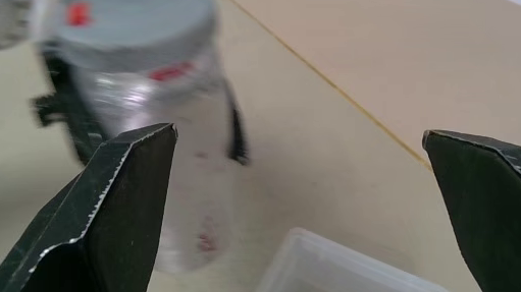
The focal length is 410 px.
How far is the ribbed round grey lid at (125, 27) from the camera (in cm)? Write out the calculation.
Real size ≈ 4.9 cm
Edge pixels: (61, 39), (215, 11)
Size in the image = √((215 - 61)² + (39 - 11)²) = 157 px
Depth = focal length · real size / size in the image = 410 · 4.9 / 157 = 12.8 cm
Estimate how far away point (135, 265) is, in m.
0.073
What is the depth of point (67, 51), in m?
0.126
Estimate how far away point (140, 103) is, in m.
0.129
